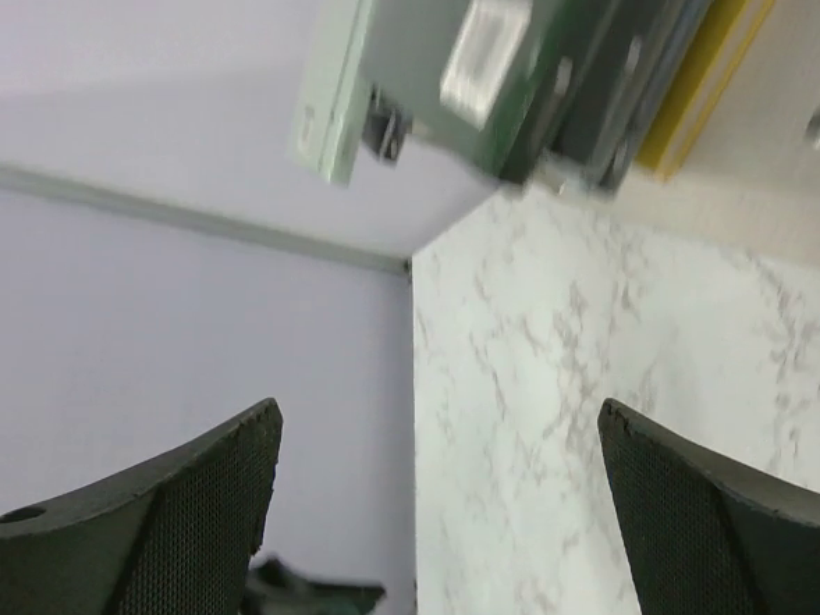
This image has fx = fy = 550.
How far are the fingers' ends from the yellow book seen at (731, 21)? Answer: 158 mm
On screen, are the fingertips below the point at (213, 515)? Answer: no
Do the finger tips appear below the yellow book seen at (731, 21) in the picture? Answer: yes
